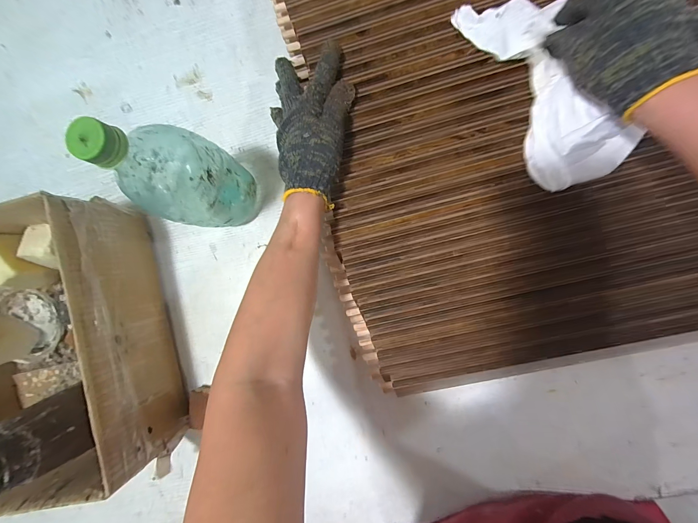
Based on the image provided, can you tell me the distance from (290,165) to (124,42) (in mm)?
352

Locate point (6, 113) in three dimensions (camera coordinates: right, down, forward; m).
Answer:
(-0.499, -0.215, 0.452)

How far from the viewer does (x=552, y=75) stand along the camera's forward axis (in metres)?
0.307

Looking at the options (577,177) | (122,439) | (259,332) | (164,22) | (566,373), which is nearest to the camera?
(259,332)

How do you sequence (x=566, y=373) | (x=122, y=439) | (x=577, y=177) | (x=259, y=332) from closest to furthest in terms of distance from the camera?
(x=259, y=332) < (x=577, y=177) < (x=122, y=439) < (x=566, y=373)

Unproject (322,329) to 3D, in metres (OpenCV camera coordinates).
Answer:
(-0.035, 0.089, 0.405)

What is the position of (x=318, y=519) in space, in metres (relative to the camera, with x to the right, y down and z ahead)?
(-0.041, 0.343, 0.413)

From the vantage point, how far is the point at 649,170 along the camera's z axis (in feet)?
0.981

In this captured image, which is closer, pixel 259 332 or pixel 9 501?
pixel 259 332

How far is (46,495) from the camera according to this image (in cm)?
33.2

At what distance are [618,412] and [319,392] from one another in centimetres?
35.7

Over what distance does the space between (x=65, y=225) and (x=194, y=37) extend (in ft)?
0.981

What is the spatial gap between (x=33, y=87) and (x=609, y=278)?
787mm

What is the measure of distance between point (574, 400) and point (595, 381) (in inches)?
1.32

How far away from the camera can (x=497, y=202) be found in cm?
33.2

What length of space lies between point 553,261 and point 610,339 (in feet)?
0.338

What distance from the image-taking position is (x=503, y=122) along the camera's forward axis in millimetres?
328

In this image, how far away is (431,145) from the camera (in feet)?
1.115

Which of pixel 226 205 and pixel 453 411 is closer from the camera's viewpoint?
pixel 226 205

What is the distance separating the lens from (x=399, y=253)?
347 millimetres

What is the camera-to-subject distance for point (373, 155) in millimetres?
348

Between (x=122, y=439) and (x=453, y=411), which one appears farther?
(x=453, y=411)

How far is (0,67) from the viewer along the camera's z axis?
18.14 inches
